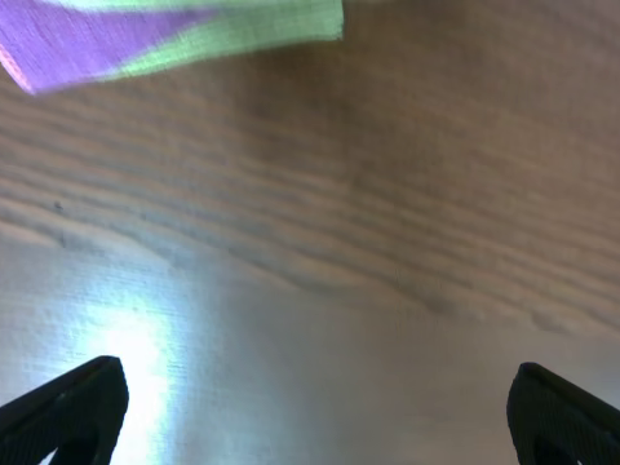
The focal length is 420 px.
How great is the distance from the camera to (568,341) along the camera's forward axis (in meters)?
0.296

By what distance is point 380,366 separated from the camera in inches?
10.75

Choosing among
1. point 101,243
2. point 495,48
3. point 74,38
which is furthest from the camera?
point 495,48

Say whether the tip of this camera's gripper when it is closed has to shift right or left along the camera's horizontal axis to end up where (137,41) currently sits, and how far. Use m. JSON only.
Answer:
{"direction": "left", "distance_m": 0.071}

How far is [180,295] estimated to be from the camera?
0.242m

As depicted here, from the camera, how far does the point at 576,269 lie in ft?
0.943

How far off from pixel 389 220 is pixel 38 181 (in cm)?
19.6

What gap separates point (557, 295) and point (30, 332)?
1.089 ft

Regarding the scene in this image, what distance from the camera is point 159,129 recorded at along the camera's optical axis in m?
0.226

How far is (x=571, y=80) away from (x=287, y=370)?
0.845 feet

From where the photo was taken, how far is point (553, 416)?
0.253ft

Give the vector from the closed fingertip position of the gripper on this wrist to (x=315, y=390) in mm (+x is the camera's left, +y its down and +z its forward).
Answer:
(-4, 67, 173)

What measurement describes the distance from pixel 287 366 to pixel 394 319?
0.074 metres

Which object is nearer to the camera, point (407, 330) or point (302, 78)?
point (302, 78)

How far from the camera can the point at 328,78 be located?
237 millimetres

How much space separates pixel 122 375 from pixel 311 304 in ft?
0.548

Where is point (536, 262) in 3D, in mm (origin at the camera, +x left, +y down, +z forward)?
(-153, 21, 281)

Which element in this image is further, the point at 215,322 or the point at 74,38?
the point at 215,322

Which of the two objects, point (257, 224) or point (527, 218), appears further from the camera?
point (527, 218)

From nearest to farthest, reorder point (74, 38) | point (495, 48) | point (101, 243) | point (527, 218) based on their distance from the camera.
1. point (74, 38)
2. point (101, 243)
3. point (495, 48)
4. point (527, 218)

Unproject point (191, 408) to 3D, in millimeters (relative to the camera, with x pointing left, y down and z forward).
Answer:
(72, 107, 255)

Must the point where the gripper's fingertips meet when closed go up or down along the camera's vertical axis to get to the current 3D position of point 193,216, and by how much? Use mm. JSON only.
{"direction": "up", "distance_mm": 43}

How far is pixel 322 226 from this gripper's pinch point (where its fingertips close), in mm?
160

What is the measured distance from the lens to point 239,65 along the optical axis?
0.747 ft

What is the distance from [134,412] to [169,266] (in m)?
0.092

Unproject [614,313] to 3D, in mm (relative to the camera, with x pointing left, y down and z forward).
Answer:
(-221, 59, 299)

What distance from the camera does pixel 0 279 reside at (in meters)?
0.224
